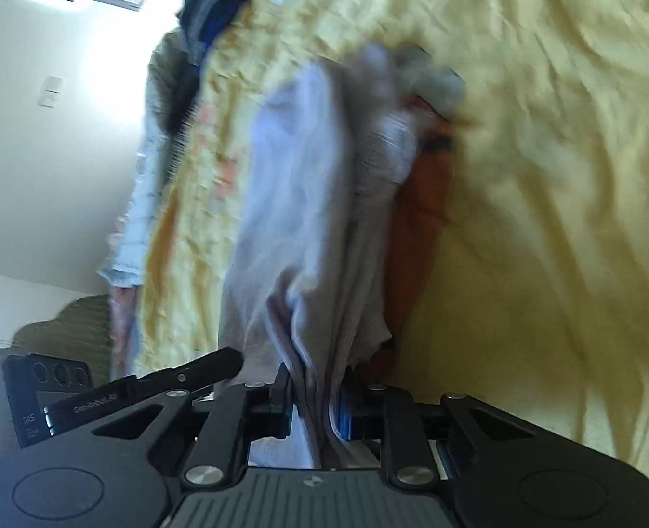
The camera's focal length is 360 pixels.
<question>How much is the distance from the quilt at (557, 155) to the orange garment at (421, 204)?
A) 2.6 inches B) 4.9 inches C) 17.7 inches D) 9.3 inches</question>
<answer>A)</answer>
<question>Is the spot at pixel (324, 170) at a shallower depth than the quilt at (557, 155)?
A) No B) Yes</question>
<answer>A)</answer>
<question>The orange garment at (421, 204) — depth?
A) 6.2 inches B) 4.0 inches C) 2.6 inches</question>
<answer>A)</answer>
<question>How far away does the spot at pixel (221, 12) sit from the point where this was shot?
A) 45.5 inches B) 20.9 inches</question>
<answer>B)</answer>
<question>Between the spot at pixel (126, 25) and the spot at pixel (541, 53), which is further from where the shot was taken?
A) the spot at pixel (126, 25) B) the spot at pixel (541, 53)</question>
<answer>A)</answer>
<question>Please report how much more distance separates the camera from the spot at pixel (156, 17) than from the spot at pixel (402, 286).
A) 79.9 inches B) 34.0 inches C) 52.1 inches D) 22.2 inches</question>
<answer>C)</answer>
